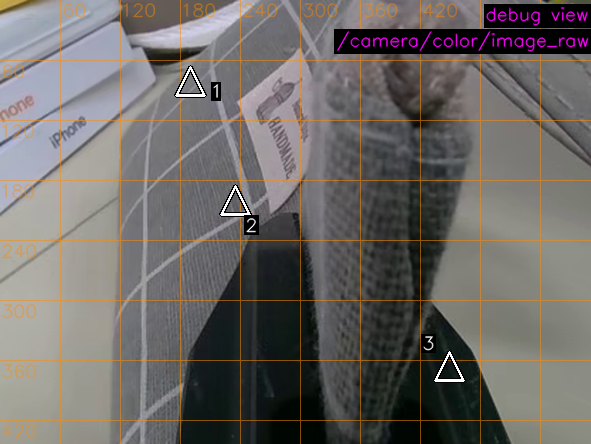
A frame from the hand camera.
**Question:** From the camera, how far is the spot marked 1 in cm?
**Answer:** 19.4 centimetres

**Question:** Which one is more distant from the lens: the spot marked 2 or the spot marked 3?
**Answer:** The spot marked 2

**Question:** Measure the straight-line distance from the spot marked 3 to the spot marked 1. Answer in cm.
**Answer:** 15.4 centimetres

